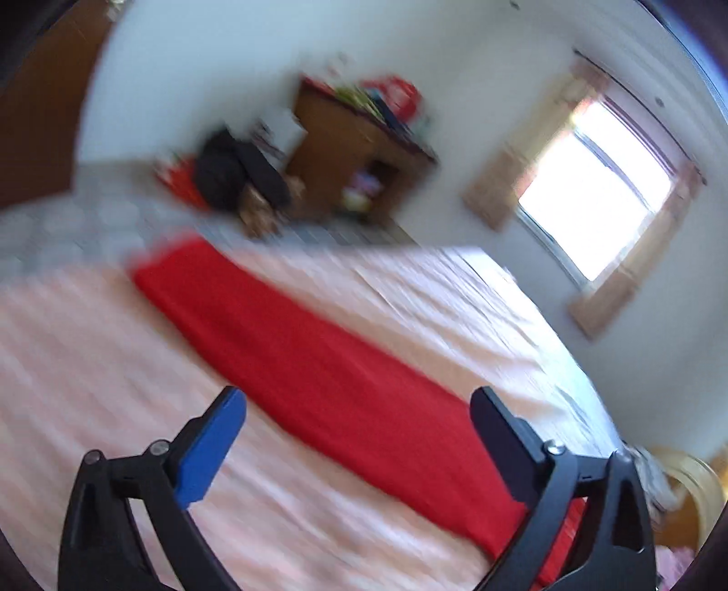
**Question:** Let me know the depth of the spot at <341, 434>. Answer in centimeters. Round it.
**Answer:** Depth: 16 centimeters.

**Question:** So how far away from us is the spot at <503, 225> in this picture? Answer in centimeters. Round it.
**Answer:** 181 centimeters or so.

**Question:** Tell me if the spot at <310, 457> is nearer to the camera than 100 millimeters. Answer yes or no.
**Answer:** No.

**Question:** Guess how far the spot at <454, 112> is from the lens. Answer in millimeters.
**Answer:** Maybe 1789 millimeters.

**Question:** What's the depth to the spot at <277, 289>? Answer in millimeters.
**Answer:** Its depth is about 216 millimeters.

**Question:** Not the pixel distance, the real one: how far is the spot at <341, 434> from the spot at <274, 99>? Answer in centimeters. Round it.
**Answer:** Roughly 179 centimeters in a straight line.

